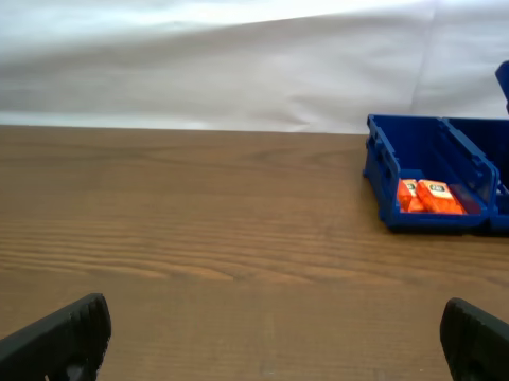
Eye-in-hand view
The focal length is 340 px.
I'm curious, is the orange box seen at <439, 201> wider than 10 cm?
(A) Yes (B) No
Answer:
(B)
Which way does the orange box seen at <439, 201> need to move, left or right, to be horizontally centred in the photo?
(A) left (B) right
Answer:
(A)
